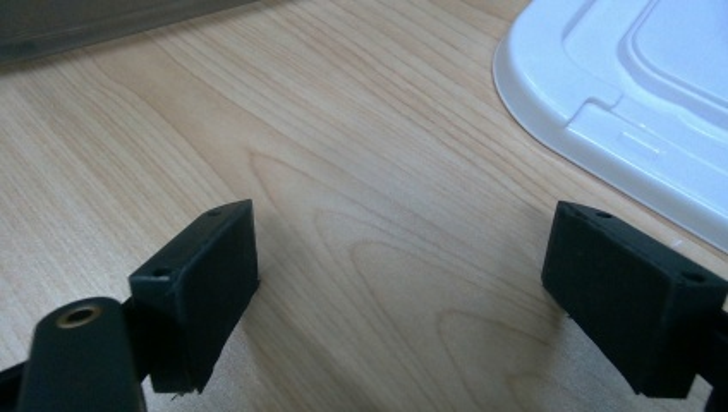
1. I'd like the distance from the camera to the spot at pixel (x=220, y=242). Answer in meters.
It's 0.073 m away.
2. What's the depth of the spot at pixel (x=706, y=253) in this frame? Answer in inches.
It's 4.1 in away.
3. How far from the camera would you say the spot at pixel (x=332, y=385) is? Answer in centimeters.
Roughly 9.0 cm.
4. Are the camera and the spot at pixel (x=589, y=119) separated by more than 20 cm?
no
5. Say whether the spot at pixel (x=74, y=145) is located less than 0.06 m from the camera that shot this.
no
